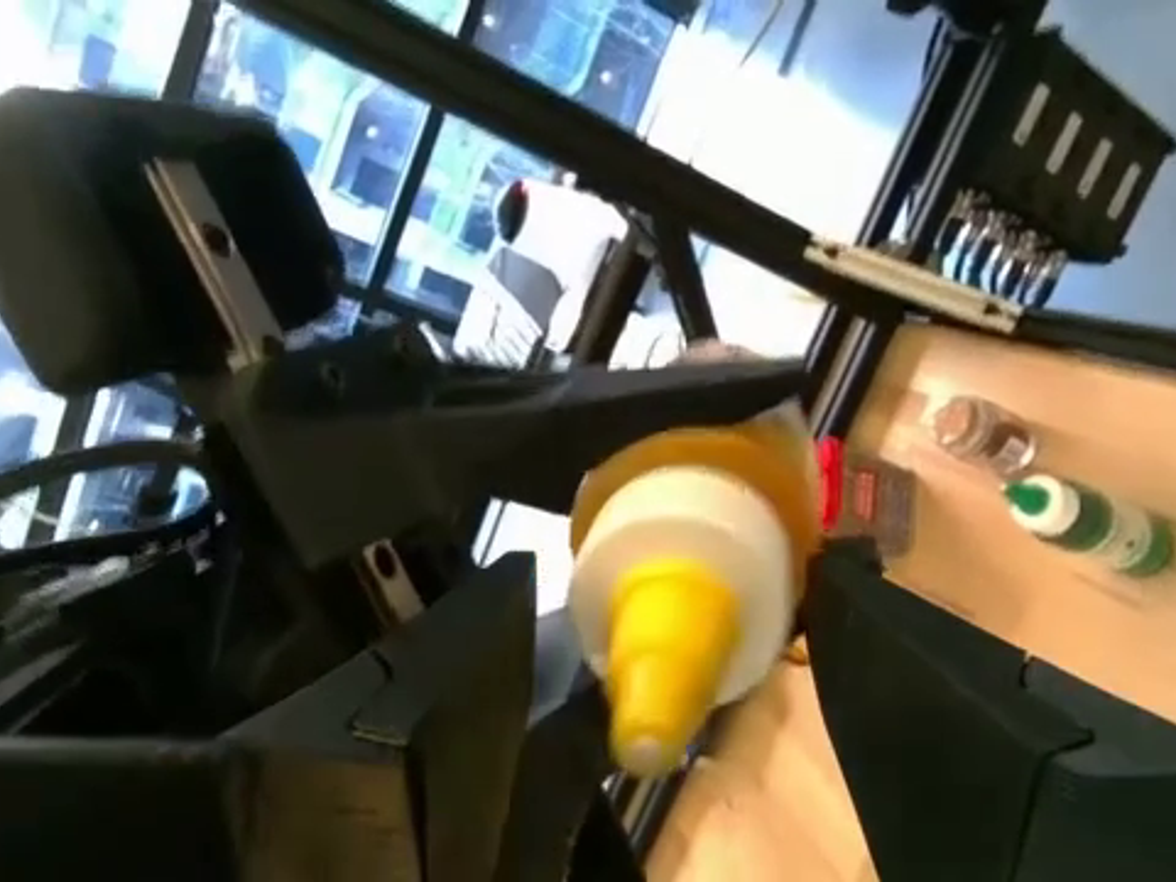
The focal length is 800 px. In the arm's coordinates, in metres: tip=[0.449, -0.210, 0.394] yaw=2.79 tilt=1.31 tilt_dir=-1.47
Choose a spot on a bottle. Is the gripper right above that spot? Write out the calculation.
Bottle: at (1086, 523)
Spot straight below the gripper: right of the picture
Error right in the picture ≈ -0.072 m
Error up in the picture ≈ 0.166 m
Picture right, in the arm's axes = (cos(yaw), sin(yaw)) = (cos(2.79), sin(2.79)) = (-0.939, 0.344)
Picture up, in the arm's axes = (-sin(yaw), cos(yaw)) = (-0.344, -0.939)
Move = error right * picture right + error up * picture up = -0.072 * (-0.939, 0.344) + 0.166 * (-0.344, -0.939) = (0.011, -0.181) m
New position = tip + move = (0.449, -0.210) + (0.011, -0.181) = (0.460, -0.391) m
Length of the move = sqrt(0.011^2 + (-0.181)^2) = 0.181 m
Lined up (within 0.02 m)? 0.181 >= 0.02, so no
